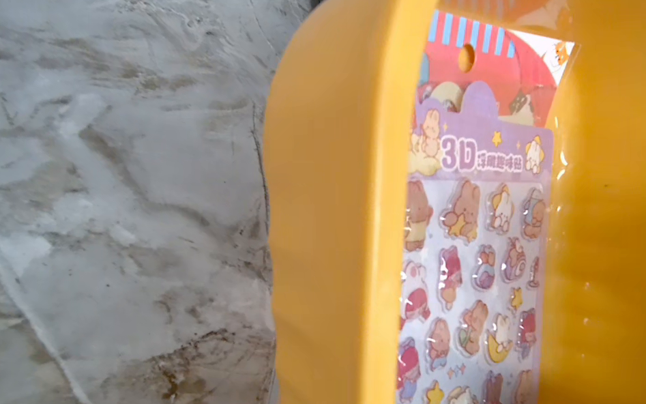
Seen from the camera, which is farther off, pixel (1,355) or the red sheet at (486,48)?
pixel (1,355)
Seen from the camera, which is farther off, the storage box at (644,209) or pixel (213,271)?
pixel (213,271)
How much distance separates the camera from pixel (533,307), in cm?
16.1 cm
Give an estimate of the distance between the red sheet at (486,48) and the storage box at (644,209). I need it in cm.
8.2 cm
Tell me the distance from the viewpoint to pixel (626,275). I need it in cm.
15.9 cm
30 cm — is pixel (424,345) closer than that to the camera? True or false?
true
